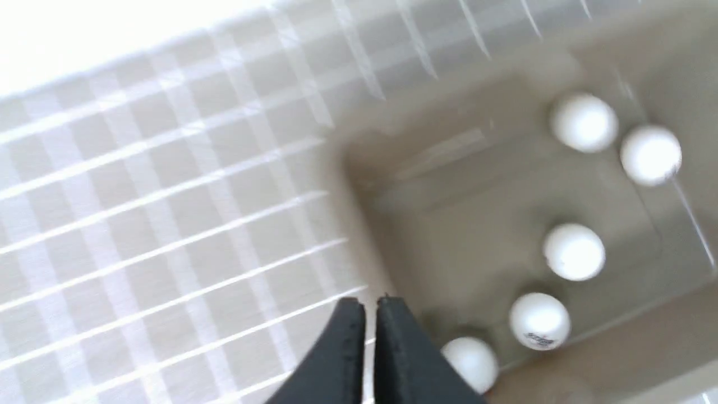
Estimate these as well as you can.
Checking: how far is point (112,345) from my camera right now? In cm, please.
Close to 37 centimeters.
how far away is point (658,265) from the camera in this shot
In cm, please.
Somewhere near 40 centimeters.
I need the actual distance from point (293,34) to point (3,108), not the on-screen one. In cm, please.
Looks like 23 centimeters.
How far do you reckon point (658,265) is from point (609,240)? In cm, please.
Looks like 4 centimeters.
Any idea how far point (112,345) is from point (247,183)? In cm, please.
15 centimeters or so.
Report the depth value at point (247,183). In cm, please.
Maybe 39 centimeters.
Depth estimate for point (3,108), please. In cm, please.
Looks like 39 centimeters.
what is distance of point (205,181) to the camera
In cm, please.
Somewhere near 39 centimeters.
